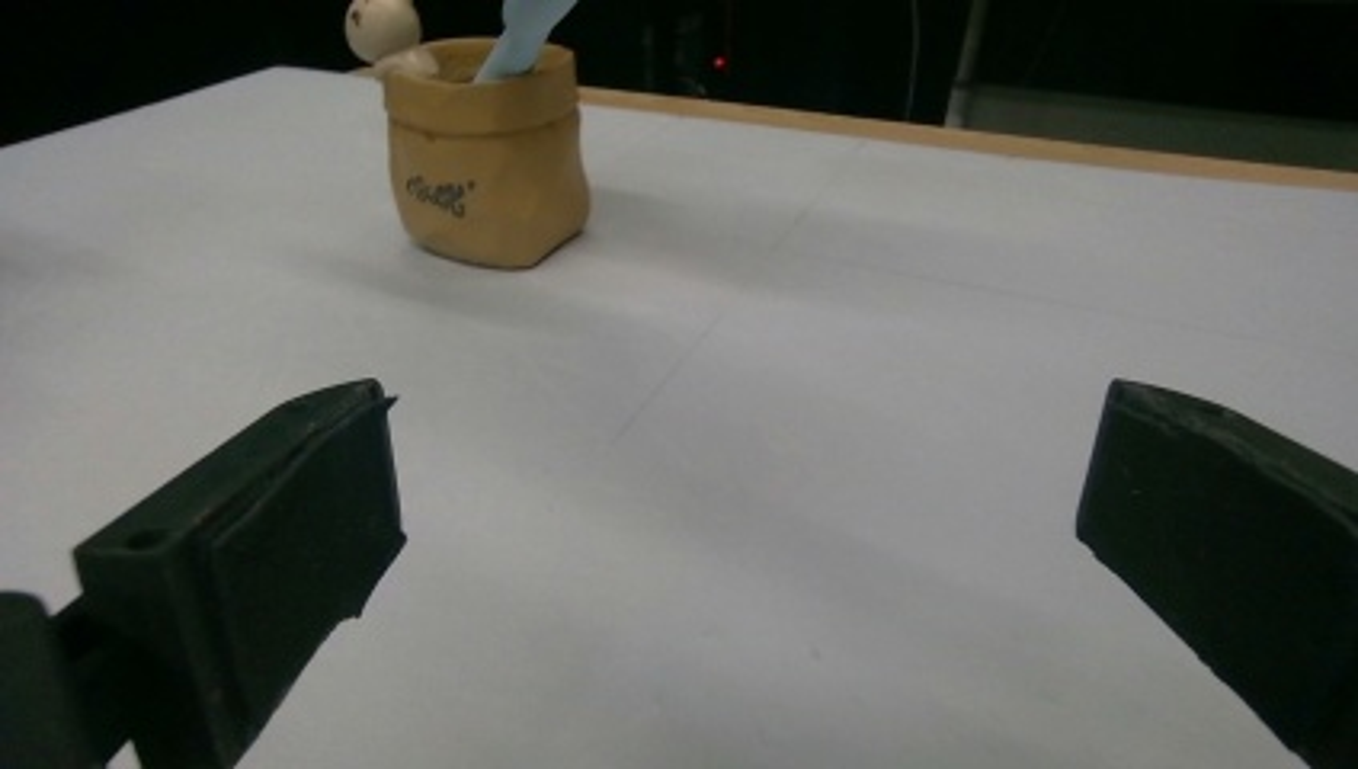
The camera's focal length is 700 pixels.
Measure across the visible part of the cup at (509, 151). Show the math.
Actual size ≈ 7.8 cm
Opposite edges: (388, 161), (577, 146)
Size in pixels = √((577 - 388)² + (161 - 146)²) = 190 px
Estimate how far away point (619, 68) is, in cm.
165.0
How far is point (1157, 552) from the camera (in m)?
0.077
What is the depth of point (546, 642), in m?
0.154
